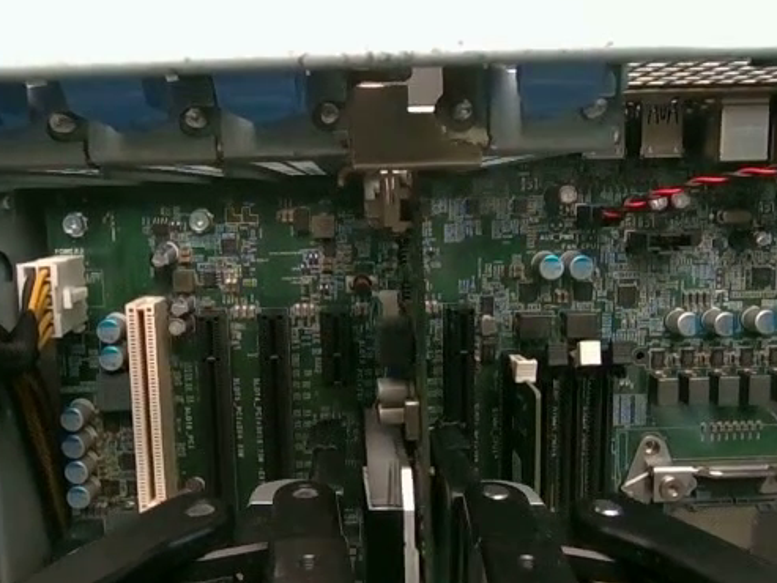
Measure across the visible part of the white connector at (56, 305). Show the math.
Physical size ≈ 2.4 cm
Endpoints: (47, 257), (62, 336)
Size in the image = √((62 - 47)² + (336 - 257)²) = 80 px
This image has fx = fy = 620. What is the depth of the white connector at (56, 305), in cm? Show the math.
Depth = focal length × physical size / size in the image = 620 × 2.4 / 80 = 18.6 cm
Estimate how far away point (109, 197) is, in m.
0.204
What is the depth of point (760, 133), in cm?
17.6
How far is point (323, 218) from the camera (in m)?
0.204
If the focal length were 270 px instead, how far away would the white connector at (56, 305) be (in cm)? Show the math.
Depth = focal length × physical size / size in the image = 270 × 2.4 / 80 = 8.1 cm
